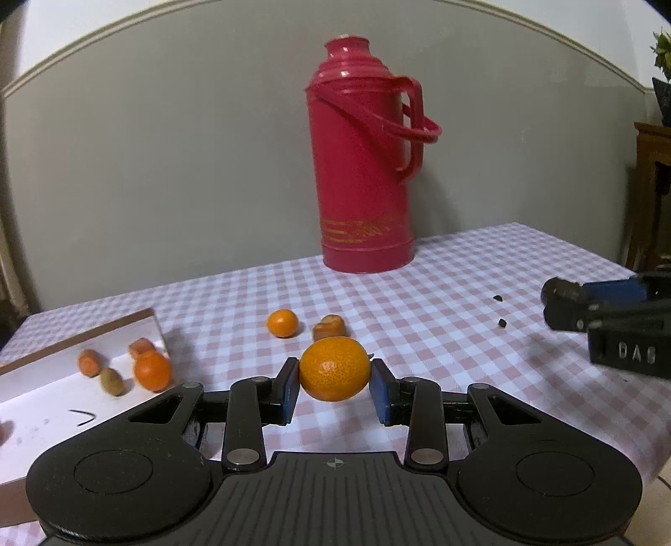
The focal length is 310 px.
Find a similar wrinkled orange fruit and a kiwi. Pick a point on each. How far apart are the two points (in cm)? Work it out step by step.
Similar wrinkled orange fruit: at (334, 368), depth ≈ 13.8 cm
Kiwi: at (110, 380), depth ≈ 24.0 cm
Gap in the image plane ≈ 22.6 cm
Depth gap = 24.0 − 13.8 = 10.2 cm
Total distance = √(gap in the image plane² + depth gap²) = √(22.6² + 10.2²) = 24.8 cm
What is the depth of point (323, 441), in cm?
20.6
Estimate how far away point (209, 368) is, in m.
0.29
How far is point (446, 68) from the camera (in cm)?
50.2
